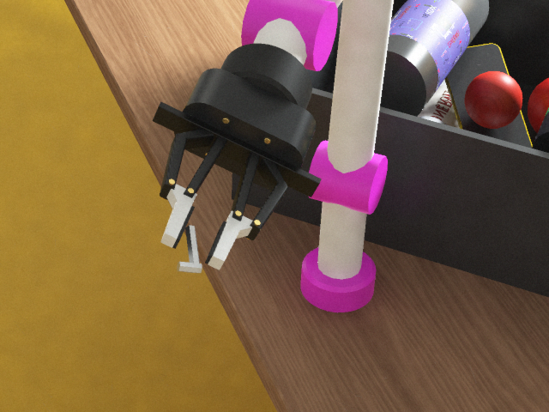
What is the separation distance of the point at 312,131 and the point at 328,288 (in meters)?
0.366

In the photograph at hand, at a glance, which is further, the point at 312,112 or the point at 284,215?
the point at 284,215

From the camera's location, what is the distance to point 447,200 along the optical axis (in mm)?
1392

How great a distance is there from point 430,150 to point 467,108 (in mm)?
166

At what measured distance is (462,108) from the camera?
5.080 feet

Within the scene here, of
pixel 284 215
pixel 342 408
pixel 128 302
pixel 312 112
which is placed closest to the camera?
pixel 342 408

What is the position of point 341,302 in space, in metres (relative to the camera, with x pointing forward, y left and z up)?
(1.362, -0.069, -0.098)

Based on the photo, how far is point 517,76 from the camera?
173.1 cm

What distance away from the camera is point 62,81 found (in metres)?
2.946

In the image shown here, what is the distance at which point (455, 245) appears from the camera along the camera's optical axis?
142.1 cm

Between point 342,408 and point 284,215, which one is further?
point 284,215

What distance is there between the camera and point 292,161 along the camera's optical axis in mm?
1000

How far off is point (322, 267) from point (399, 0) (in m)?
0.512

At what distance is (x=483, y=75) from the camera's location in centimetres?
150.4

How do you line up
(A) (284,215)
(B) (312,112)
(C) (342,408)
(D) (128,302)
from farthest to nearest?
(D) (128,302) → (A) (284,215) → (B) (312,112) → (C) (342,408)

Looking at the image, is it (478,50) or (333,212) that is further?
(478,50)

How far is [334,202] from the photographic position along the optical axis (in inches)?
51.26

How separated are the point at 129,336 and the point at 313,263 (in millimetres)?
994

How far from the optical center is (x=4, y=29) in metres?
3.108

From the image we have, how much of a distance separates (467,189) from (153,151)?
404 millimetres

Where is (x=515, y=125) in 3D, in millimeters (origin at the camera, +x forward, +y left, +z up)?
(1540, -278, 92)

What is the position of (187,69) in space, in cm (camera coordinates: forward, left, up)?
(173.0, 11.3, 17.6)

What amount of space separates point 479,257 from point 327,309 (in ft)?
0.580
